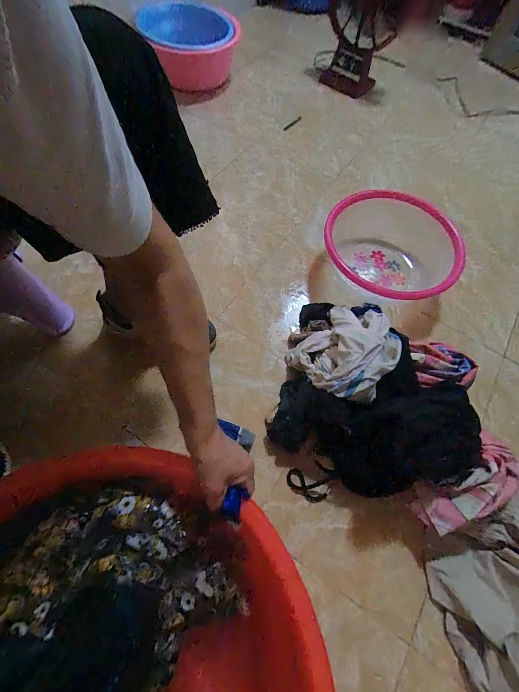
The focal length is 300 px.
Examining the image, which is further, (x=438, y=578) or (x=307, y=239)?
(x=307, y=239)

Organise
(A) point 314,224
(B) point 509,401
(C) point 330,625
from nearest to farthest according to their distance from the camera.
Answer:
(C) point 330,625, (B) point 509,401, (A) point 314,224

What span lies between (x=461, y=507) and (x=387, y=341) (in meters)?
0.291

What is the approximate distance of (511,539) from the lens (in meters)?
0.492

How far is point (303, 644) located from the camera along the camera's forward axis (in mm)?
362

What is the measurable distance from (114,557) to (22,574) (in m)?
0.098

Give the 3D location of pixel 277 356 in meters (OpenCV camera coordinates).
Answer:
(0.040, 0.023, 0.668)

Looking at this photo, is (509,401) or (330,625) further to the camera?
(509,401)

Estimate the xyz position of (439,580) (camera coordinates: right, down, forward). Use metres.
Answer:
(0.299, 0.389, 0.498)

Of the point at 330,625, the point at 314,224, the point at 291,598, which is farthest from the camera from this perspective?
the point at 314,224

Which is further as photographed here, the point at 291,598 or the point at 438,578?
the point at 438,578

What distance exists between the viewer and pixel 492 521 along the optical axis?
1.656 feet

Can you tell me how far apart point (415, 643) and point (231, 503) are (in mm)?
401

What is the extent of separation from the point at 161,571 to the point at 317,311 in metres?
0.539

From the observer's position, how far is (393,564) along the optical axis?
519 millimetres

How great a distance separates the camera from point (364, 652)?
0.465 m

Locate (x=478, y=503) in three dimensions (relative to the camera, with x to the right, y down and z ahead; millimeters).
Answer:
(349, 252, 479)

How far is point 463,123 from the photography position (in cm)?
109.4

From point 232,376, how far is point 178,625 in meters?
0.394

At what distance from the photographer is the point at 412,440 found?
0.528 m

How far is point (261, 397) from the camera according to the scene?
62.1 centimetres

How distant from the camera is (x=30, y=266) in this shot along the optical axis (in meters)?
0.651

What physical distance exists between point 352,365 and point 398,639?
43.8 cm
